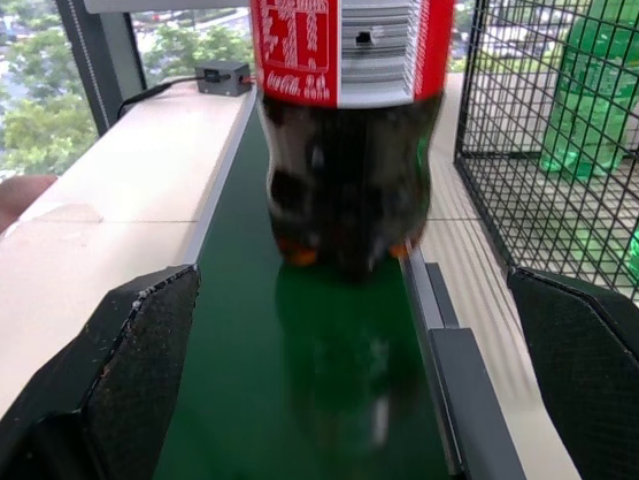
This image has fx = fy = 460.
1. Is the bottle near (348, 117) or pixel (613, 394) the nearer one?
pixel (613, 394)
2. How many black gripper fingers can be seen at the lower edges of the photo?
There are two black gripper fingers.
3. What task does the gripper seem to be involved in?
Picking up or placing a drink
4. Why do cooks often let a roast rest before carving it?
Resting helps the meat keep more of its juices when it is cut.
5. what depth is pixel (84, 250) at
Round it. Write numbers in words.
twelve inches
6. I'd like to know how much farther pixel (480, 443) is than pixel (634, 477) from where the camera is. Round it. Write numbers in words.
two inches
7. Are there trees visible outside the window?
Yes, there are.
